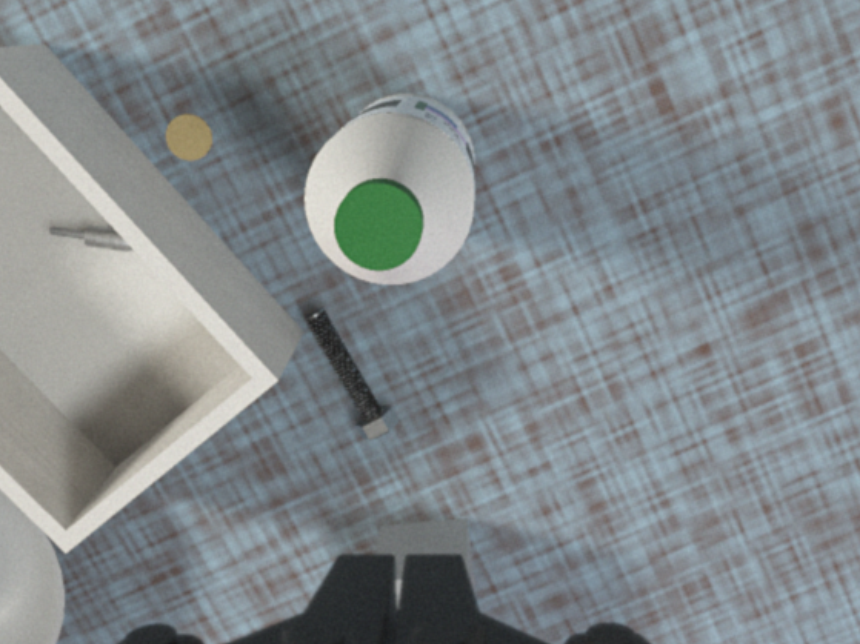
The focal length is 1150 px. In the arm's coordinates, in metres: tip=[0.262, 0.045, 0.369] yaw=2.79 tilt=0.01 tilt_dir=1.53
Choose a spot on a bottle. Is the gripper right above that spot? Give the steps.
Bottle: pixel (396, 182)
Going straight down, the gripper lands at: (454, 197)
Gap right in the image ≈ -0.020 m
Gap up in the image ≈ 0.010 m
Image right, in the arm's axes = (cos(yaw), sin(yaw)) = (cos(2.79), sin(2.79)) = (-0.939, 0.344)
Image up, in the arm's axes = (-sin(yaw), cos(yaw)) = (-0.344, -0.939)
Move = gap right * image right + gap up * image up = -0.020 * (-0.939, 0.344) + 0.010 * (-0.344, -0.939) = (0.015, -0.016) m
Target = tip + move = (0.262, 0.045) + (0.015, -0.016) = (0.277, 0.029) m
Distance to move = sqrt(0.015^2 + (-0.016)^2) = 0.022 m
Lined up (within 0.02 m)? 0.022 >= 0.02, so no
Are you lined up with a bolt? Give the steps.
Bolt: pixel (351, 378)
Going straight down, the gripper lands at: (454, 197)
Gap right in the image ≈ -0.056 m
Gap up in the image ≈ -0.110 m
Image right, in the arm's axes = (cos(yaw), sin(yaw)) = (cos(2.79), sin(2.79)) = (-0.939, 0.344)
Image up, in the arm's axes = (-sin(yaw), cos(yaw)) = (-0.344, -0.939)
Move = gap right * image right + gap up * image up = -0.056 * (-0.939, 0.344) + (-0.110) * (-0.344, -0.939) = (0.090, 0.084) m
Target = tip + move = (0.262, 0.045) + (0.090, 0.084) = (0.352, 0.129) m
Distance to move = sqrt(0.090^2 + 0.084^2) = 0.123 m
Lined up (within 0.02 m)? 0.123 >= 0.02, so no
